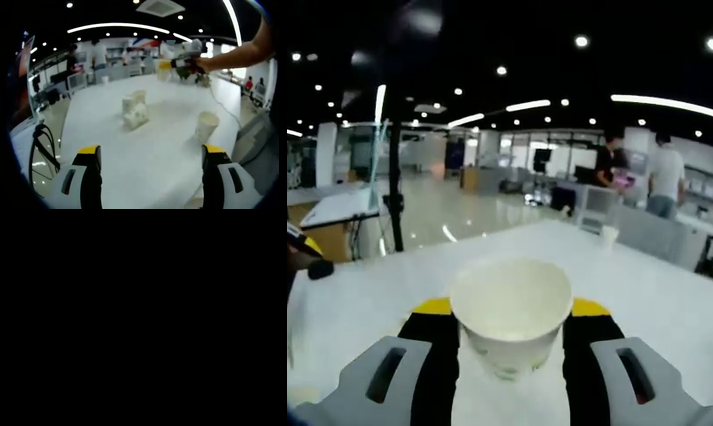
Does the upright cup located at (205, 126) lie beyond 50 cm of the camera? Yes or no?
no

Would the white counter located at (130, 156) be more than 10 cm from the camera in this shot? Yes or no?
yes

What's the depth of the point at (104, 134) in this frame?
Estimated at 30.5 cm.

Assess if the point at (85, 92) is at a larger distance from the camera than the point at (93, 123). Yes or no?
yes

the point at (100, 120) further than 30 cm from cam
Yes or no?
yes

